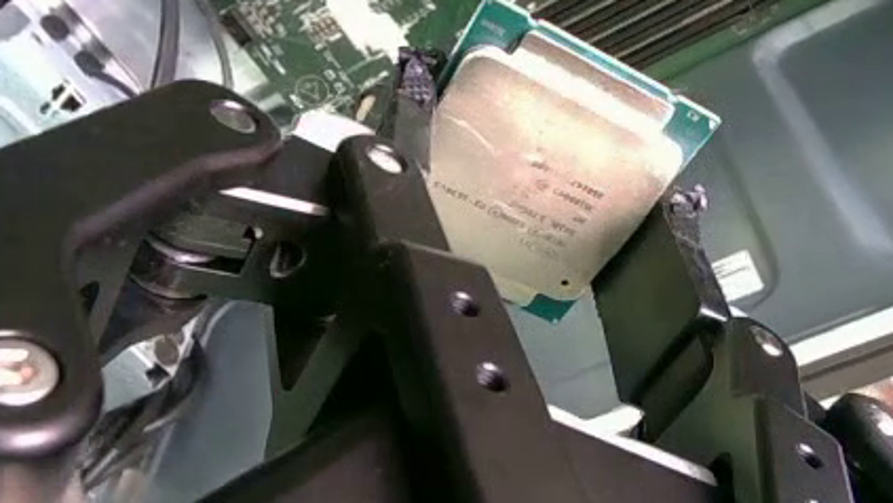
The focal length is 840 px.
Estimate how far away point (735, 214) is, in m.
0.237
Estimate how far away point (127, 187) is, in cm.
8.7
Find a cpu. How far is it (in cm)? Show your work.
Location: (552, 176)
Edge pixels: (436, 106), (641, 224)
Span in pixels = sqrt((641 - 436)^2 + (224 - 106)^2) = 237 px
Actual span: about 4.3 cm
Depth = focal length * actual span / span in pixels = 840 * 4.3 / 237 = 15.2 cm
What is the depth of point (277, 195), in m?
0.107
